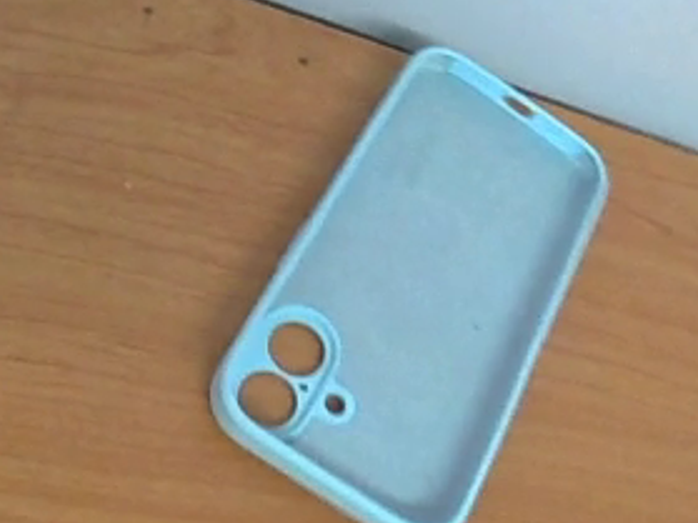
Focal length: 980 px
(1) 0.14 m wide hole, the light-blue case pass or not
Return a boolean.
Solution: true
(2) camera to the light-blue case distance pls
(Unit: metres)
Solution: 0.289
